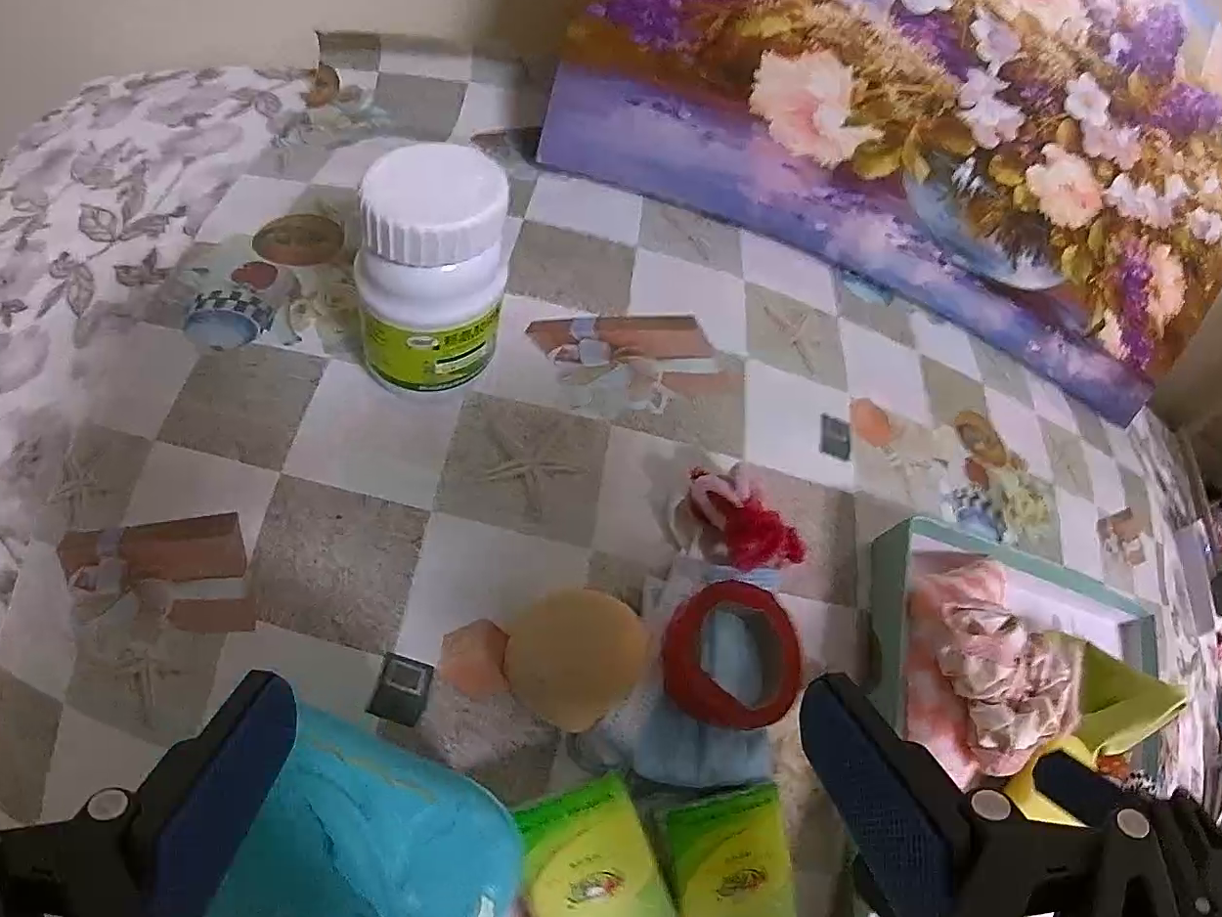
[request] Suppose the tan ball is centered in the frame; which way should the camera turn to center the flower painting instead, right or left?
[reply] right
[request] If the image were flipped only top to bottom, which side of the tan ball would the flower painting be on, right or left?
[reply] right
